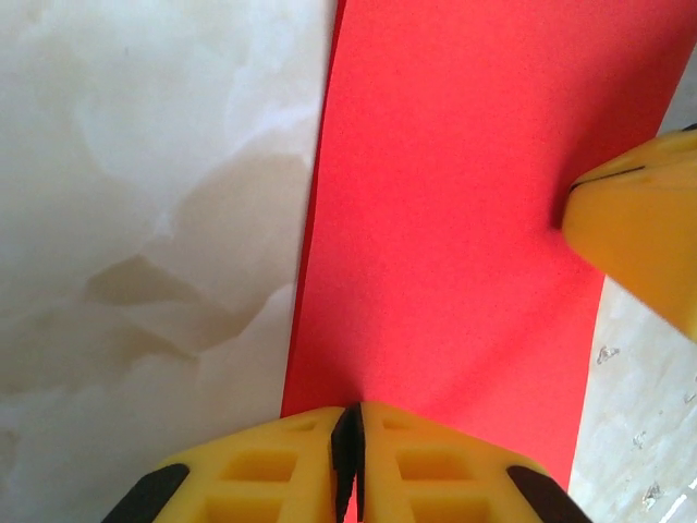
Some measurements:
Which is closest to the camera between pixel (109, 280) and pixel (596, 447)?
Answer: Pixel (109, 280), I think.
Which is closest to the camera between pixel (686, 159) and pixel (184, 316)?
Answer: Pixel (184, 316), I think.
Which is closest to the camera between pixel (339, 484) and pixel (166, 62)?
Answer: Pixel (166, 62), I think.
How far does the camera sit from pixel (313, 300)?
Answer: The camera is 7.9 cm from pixel (313, 300).
